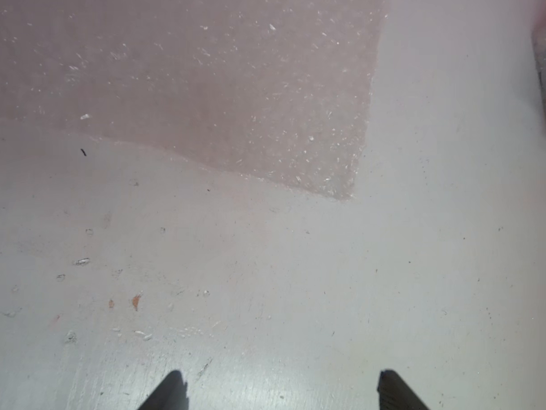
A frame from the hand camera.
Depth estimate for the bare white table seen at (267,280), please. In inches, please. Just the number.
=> 7.8
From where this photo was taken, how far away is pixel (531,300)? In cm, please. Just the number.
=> 32.0
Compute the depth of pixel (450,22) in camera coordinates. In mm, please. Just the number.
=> 259
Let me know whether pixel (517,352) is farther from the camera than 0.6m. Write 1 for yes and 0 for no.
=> 0
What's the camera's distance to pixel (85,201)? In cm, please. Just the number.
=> 15.9
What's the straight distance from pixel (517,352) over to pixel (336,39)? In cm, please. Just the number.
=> 35.1
